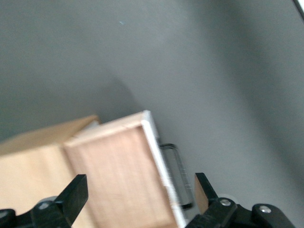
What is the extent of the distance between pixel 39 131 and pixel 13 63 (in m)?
0.204

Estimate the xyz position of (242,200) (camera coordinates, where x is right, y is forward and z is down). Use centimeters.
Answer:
(27.8, 56.8, 26.3)

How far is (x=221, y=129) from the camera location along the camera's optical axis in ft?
1.691

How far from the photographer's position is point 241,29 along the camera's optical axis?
44.8 cm

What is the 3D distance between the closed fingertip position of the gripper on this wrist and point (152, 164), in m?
0.270

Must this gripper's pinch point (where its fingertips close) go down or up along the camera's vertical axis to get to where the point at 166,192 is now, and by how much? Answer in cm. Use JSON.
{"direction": "down", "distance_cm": 12.4}

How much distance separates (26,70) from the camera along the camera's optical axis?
1.668 ft

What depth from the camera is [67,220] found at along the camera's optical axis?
117 mm

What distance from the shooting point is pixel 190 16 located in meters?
0.448

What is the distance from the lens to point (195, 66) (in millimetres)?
477

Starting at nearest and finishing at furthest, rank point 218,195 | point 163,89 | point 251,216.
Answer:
point 251,216
point 163,89
point 218,195

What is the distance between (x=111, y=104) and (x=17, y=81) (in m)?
0.277

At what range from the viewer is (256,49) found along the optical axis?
0.457 m

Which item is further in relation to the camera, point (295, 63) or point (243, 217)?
point (295, 63)

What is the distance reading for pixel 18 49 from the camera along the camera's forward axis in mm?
495

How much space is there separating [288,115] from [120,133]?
1.470 feet

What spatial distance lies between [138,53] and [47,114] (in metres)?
0.321

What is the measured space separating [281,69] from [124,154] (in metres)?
0.448

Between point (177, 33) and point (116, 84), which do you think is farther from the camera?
point (116, 84)

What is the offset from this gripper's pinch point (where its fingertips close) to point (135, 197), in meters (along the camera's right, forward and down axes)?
(-0.034, 0.292, 0.140)

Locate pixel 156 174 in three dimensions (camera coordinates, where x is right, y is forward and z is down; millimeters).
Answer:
(8, 435, 138)

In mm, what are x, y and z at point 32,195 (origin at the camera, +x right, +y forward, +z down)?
(-236, 355, 155)

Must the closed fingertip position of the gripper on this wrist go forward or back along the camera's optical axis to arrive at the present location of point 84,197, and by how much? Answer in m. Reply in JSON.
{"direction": "back", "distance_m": 0.019}

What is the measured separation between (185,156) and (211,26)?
0.355m

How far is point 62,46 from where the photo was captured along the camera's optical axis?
1.595 ft

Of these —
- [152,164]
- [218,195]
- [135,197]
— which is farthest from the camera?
[218,195]

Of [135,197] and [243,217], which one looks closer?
[243,217]
